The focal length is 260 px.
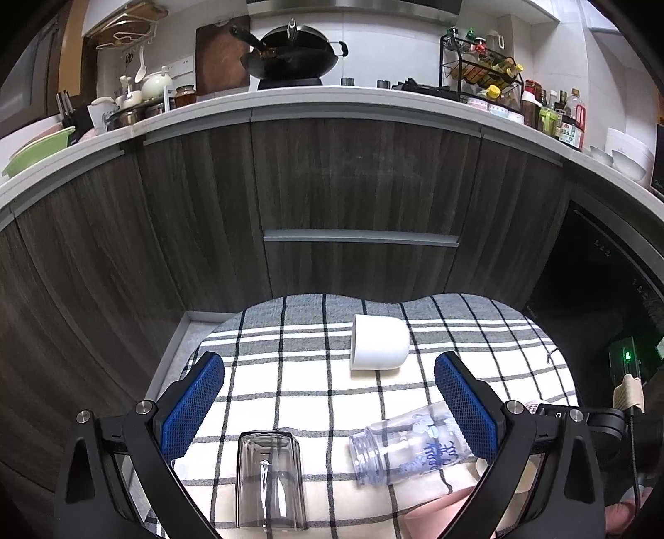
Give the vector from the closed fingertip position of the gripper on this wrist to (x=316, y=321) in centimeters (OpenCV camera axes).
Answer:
(-1.8, 2.4, 24.9)

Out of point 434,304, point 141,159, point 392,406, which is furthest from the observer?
point 141,159

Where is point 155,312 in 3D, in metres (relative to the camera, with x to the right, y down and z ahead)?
(-0.592, 0.106, 0.721)

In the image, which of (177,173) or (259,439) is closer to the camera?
(259,439)

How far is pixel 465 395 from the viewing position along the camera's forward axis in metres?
0.077

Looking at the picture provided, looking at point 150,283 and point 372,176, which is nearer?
point 372,176

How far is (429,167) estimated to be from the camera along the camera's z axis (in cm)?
58.2

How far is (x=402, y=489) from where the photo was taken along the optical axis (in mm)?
188

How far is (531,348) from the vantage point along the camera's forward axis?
0.316 m

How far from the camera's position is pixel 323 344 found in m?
0.344

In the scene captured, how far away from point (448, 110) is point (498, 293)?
0.701 m

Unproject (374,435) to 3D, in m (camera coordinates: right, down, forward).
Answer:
(0.040, 0.134, 0.192)

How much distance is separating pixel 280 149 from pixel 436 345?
1.805 feet

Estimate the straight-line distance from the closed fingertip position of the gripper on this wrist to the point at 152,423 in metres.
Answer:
0.093

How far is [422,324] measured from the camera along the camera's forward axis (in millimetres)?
371

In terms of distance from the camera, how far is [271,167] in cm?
59.5

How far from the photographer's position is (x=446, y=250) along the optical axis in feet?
2.403

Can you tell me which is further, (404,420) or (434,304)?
(434,304)

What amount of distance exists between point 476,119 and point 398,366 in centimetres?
61.1

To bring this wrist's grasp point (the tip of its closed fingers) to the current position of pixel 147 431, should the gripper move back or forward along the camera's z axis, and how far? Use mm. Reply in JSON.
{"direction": "back", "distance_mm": 79}

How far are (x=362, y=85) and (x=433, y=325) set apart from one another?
1049 millimetres

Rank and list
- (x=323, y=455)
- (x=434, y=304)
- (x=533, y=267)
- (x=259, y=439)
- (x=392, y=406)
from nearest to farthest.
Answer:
(x=259, y=439), (x=323, y=455), (x=392, y=406), (x=434, y=304), (x=533, y=267)

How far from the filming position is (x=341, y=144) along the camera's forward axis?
557 millimetres

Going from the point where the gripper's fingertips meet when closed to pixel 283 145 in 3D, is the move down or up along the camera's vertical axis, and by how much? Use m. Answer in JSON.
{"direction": "up", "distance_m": 0.371}

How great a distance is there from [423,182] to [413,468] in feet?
2.095

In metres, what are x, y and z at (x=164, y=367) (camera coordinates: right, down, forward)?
(-0.604, 0.316, 0.758)

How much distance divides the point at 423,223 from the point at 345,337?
0.482 m
